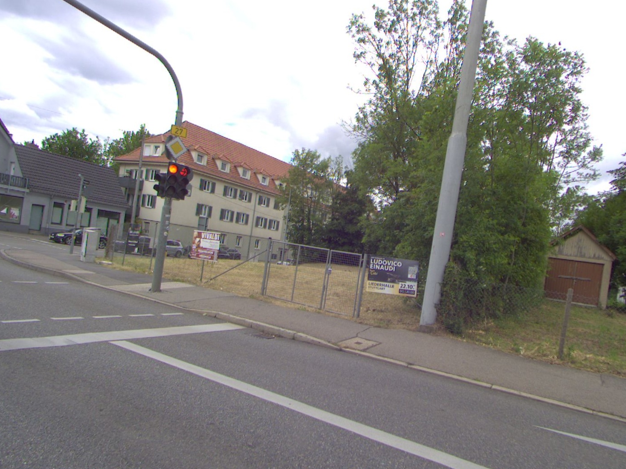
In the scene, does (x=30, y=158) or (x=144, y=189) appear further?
(x=144, y=189)

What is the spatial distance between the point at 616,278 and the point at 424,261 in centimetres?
1954

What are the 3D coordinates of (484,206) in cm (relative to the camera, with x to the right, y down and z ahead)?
(454, -70, 1161)

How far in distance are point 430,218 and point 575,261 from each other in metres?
14.4

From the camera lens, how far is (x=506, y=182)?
40.7 feet

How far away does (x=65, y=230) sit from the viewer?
40719 millimetres

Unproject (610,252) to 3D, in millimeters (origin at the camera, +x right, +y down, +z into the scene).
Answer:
(14026, 833, 20235)

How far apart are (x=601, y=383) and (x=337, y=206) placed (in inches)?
1559

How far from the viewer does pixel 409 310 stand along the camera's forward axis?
38.7 ft

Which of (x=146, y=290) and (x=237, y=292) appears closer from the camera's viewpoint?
(x=146, y=290)

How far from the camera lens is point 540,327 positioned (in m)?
11.7

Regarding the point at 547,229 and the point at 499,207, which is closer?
the point at 499,207

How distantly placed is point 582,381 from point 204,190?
1978 inches

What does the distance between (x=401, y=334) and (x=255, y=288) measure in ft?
20.1

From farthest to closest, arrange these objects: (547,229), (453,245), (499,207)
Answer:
(547,229), (499,207), (453,245)

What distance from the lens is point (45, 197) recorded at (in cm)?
3914

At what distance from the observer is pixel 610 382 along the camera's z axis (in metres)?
6.80

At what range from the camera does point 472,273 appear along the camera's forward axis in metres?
9.53

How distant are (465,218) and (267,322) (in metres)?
5.29

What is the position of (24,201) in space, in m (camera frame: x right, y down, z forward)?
(-23.58, -2.58, 37.96)

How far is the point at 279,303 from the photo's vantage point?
11.8 metres

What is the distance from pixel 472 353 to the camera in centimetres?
802

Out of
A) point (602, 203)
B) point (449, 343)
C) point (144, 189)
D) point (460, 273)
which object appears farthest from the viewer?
point (144, 189)
